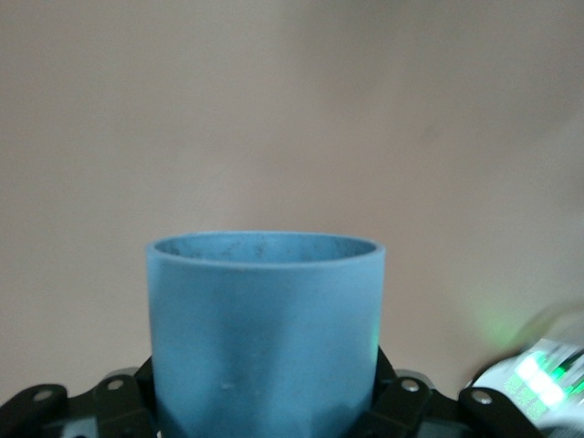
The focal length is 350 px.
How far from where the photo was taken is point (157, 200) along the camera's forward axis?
1.506ft

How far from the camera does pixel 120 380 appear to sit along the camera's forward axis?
110 millimetres

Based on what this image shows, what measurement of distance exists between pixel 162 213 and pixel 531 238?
0.531 m

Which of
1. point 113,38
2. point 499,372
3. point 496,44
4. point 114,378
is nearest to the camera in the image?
point 114,378

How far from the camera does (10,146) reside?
0.420 meters

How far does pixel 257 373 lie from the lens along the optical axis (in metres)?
0.083

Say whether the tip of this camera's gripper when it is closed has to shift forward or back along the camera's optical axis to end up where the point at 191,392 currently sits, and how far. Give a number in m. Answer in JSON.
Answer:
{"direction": "back", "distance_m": 0.075}

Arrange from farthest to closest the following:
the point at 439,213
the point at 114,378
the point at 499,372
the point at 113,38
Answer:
the point at 499,372 → the point at 439,213 → the point at 113,38 → the point at 114,378

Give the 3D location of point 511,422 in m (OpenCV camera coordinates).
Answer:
(0.057, 0.052, 0.092)

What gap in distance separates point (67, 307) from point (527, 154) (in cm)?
68.2

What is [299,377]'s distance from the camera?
86 millimetres

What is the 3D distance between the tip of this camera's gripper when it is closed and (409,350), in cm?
49.7

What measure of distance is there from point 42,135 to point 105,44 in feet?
0.442

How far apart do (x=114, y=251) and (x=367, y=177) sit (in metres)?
0.357

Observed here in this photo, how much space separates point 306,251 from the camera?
16.0 cm

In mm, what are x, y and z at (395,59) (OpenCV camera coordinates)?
(118, -192, 413)

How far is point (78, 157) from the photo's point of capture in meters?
0.430

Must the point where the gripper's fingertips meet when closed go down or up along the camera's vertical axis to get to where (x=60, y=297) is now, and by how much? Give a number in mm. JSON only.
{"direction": "down", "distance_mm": 45}

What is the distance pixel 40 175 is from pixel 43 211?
0.048 meters

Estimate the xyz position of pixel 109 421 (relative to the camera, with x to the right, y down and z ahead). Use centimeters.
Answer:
(-4.8, 5.1, 9.0)

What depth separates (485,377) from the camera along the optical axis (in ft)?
2.016

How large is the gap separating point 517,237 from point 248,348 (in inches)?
21.88

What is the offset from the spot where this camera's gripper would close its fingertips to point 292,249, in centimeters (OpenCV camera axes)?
(0.9, -5.0, -0.6)

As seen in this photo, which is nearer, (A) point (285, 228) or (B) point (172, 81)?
(B) point (172, 81)

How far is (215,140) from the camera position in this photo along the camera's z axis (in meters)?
0.435

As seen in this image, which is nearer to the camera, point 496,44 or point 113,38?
point 113,38
